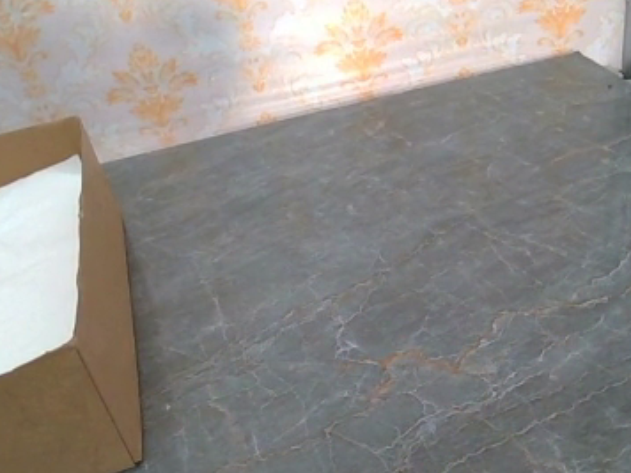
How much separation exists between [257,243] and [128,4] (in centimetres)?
19.7

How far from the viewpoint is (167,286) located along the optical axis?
335mm

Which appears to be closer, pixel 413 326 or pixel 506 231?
pixel 413 326

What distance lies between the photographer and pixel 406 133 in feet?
1.413

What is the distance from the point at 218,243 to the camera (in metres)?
0.360

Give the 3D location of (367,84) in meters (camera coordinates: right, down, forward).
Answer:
(0.037, -0.106, 0.496)

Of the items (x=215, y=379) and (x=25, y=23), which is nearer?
(x=215, y=379)

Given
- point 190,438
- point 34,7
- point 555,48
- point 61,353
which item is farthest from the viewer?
point 555,48

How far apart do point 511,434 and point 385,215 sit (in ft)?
0.510

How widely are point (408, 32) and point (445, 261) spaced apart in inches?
8.96

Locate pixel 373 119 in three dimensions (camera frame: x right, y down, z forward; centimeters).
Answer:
(3.8, -7.5, 45.8)

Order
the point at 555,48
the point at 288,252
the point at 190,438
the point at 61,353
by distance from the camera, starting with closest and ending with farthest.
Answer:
the point at 61,353 < the point at 190,438 < the point at 288,252 < the point at 555,48

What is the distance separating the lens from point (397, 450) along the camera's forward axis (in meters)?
0.225

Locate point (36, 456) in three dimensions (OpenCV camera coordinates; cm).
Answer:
(-9.1, 7.1, 22.3)

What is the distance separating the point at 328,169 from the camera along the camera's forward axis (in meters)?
0.409

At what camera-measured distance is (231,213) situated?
0.385 metres

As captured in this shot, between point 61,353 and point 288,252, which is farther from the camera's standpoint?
point 288,252

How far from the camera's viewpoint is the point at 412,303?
11.39 inches

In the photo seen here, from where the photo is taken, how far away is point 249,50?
1.554 ft

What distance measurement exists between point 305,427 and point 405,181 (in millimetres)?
178

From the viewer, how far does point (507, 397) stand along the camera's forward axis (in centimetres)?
23.6

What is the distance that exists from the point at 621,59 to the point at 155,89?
33.3 cm

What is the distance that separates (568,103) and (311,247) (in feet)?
0.655
